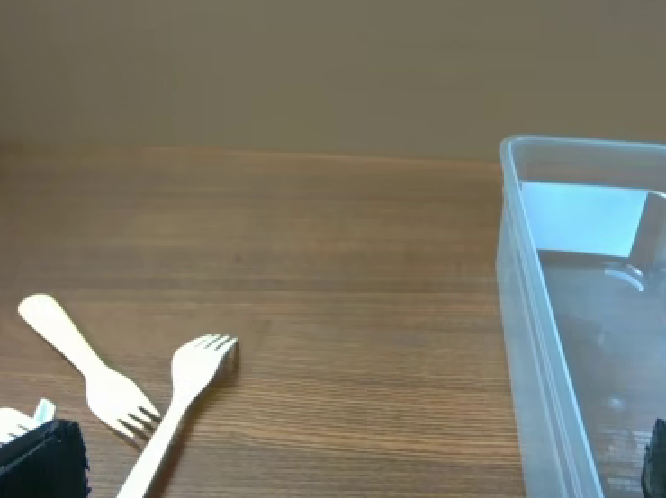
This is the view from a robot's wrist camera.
the white plastic fork near column 121, row 405 z distance from camera = 31.2 cm
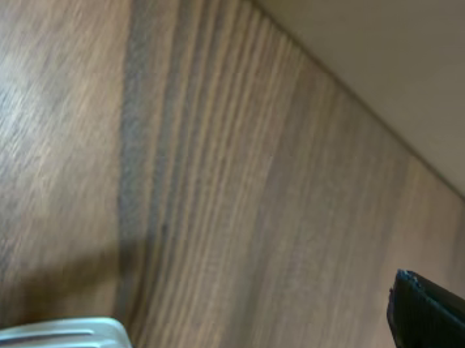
the white plastic fork near column 79, row 347 z distance from camera = 12.8 cm
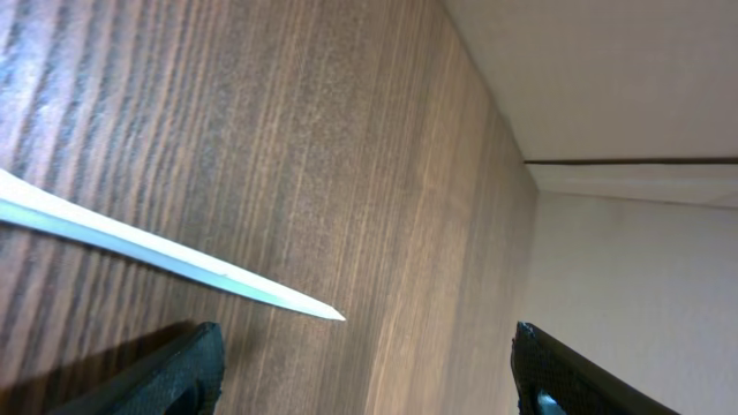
the long thin white plastic utensil near column 31, row 208 z distance from camera = 6.7 cm
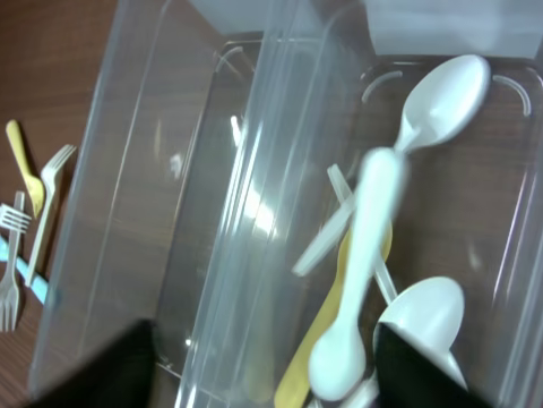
the yellow spoon near column 36, row 193 z distance from camera = 42.6 cm
